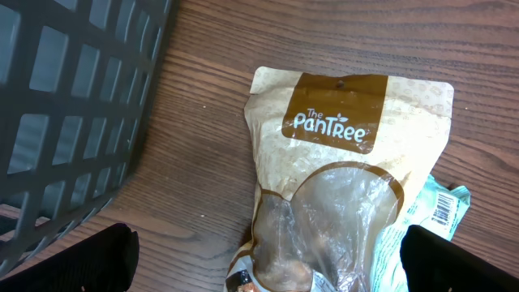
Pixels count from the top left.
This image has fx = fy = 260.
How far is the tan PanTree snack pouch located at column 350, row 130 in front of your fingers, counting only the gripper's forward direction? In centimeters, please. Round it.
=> 11
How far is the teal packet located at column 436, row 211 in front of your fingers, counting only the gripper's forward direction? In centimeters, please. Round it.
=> 10
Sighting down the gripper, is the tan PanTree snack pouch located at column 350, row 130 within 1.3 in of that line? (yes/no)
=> no
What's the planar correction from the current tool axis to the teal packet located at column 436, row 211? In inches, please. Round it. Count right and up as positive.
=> [6, -3]
